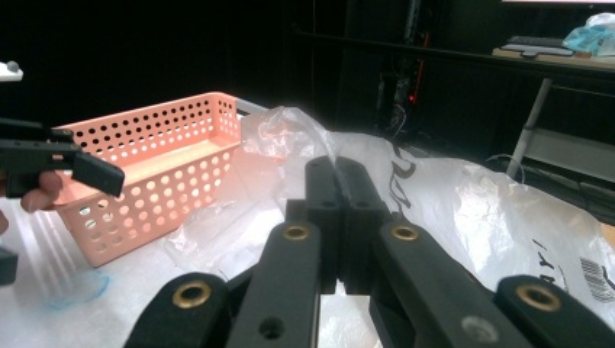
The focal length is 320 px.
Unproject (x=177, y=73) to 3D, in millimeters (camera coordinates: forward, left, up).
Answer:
(1250, 512, 407)

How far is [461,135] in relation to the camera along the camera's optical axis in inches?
67.37

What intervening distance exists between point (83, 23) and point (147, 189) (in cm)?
94.3

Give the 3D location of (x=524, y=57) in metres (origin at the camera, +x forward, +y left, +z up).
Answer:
(0.946, -0.661, 0.357)

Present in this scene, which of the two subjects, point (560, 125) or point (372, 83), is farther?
point (372, 83)

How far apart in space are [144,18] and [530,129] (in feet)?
5.27

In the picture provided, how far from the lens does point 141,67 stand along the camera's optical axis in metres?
1.12

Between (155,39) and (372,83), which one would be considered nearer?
(155,39)

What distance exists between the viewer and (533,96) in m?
1.36

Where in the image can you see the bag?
[448, 210]

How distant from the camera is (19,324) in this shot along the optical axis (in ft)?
0.84

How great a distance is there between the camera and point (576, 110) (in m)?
1.28

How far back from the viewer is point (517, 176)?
1459 mm

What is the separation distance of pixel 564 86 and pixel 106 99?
68.57 inches

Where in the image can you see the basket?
(155, 170)

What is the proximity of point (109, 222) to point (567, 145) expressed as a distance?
66.11 inches

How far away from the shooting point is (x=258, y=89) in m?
1.62

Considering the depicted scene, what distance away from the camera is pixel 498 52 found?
3.343 ft

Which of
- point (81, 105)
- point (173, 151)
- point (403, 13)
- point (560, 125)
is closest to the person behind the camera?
point (173, 151)
